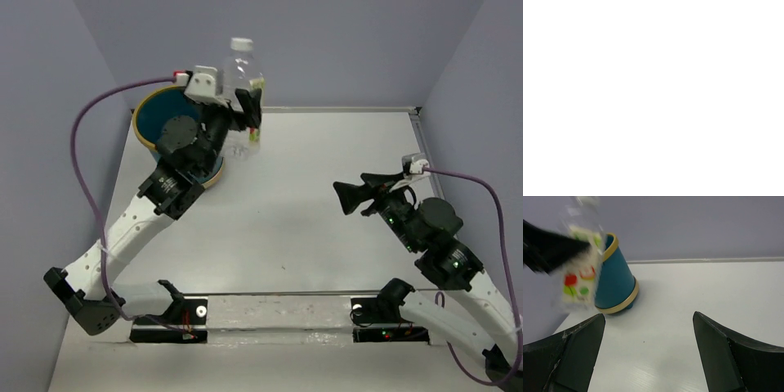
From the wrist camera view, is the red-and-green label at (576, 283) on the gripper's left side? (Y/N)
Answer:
Y.
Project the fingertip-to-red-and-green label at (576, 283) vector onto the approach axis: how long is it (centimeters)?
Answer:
Approx. 12.5 cm.
